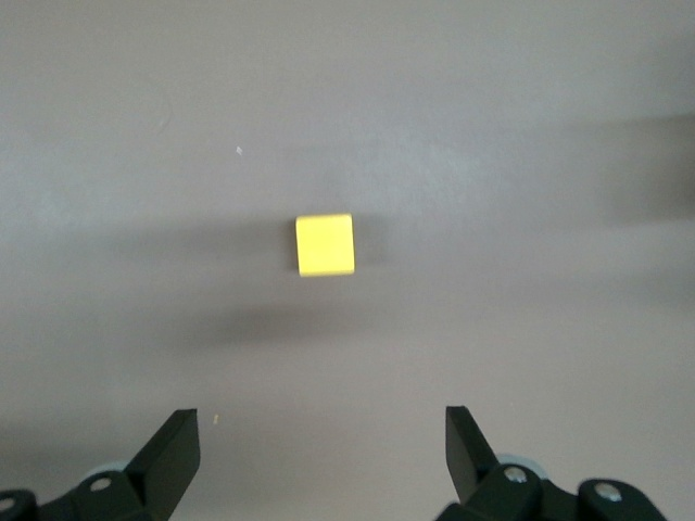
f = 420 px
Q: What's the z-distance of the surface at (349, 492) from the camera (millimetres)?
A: 458
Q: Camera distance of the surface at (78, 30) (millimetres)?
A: 383
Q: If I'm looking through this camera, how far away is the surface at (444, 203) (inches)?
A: 16.3
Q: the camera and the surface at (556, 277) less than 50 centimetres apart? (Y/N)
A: Y.
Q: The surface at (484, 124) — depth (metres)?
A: 0.403
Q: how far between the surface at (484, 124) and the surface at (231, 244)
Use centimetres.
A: 27.3
